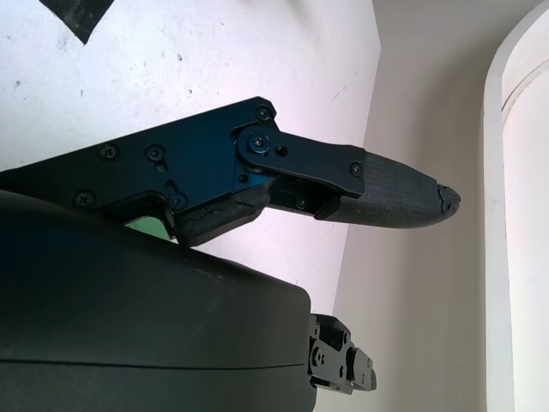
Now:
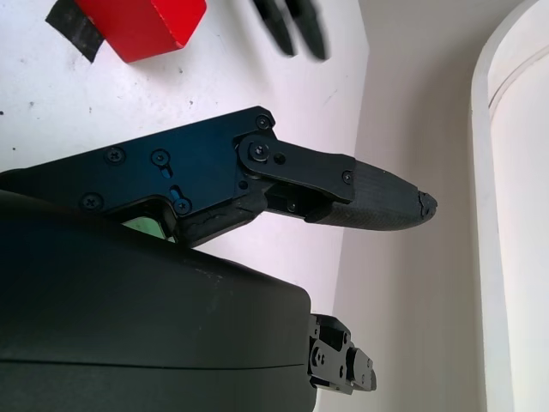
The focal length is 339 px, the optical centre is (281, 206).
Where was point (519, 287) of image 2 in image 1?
[526, 295]
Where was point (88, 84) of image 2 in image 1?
[81, 66]
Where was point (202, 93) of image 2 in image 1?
[202, 82]
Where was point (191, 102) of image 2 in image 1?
[191, 91]
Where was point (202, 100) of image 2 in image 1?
[203, 90]
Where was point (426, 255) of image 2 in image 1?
[431, 258]
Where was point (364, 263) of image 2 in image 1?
[368, 264]
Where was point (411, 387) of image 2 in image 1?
[410, 392]
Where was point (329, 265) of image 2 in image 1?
[331, 265]
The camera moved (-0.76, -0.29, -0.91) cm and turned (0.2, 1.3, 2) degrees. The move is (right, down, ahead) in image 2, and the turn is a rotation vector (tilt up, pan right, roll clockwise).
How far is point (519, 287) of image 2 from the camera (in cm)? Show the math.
In image 1: (526, 295)
Lens distortion: small
Without the rotation = (526, 295) rotated by (-0.2, -1.3, -2) degrees = (518, 286)
Shift in x = 518 - 519 = -1 px, too small to triangulate
Depth by eye ~ 70.4 cm
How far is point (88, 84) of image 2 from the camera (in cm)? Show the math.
In image 1: (81, 66)
Lens distortion: small
Without the rotation = (81, 66) rotated by (-0.2, -1.3, -2) degrees = (66, 73)
Shift in x = 66 - 88 = -22 px
Pixels from centre = 66 - 281 = -215 px
Depth = (focal length * move right - pixels from centre * move ahead) / shift = (339 * (-0.76) - (-215) * (-0.91)) / (-22) = (-257.64 - 195.65) / (-22) = -453.29 / (-22) = 20.6 cm
